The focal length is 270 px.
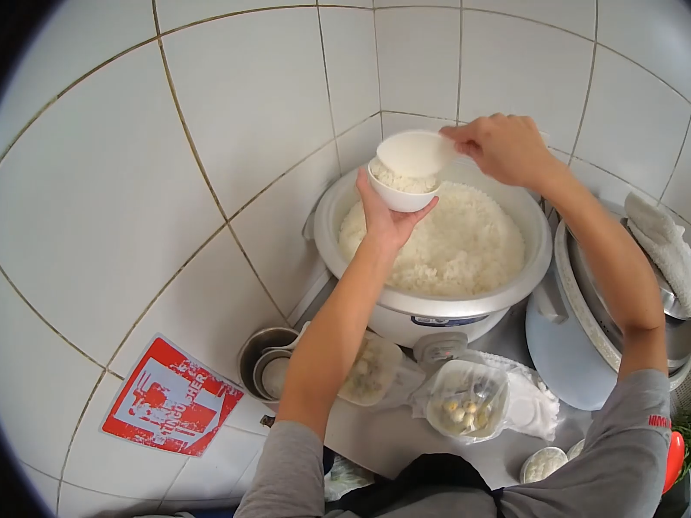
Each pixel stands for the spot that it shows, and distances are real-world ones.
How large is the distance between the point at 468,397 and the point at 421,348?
0.14 metres

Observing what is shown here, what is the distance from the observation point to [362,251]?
334 millimetres

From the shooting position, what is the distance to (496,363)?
0.49 metres

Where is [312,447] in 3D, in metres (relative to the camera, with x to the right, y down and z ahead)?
(-0.035, 0.169, 0.194)

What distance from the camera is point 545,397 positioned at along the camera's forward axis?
1.300 feet

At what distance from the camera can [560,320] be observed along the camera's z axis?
1.065 ft

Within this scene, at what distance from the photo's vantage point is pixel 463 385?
43.7 cm

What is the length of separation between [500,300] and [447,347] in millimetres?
162

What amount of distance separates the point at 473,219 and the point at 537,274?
0.22 m

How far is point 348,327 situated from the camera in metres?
0.29

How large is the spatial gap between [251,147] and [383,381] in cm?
50.8

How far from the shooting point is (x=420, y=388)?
0.45 meters

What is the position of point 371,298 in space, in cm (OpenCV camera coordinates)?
(3.1, 4.7, 31.4)

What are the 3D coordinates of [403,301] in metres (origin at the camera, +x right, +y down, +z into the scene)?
(0.078, 0.057, 0.346)

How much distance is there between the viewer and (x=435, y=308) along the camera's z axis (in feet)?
1.09

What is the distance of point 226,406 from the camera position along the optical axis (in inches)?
19.32

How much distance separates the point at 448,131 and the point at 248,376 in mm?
532
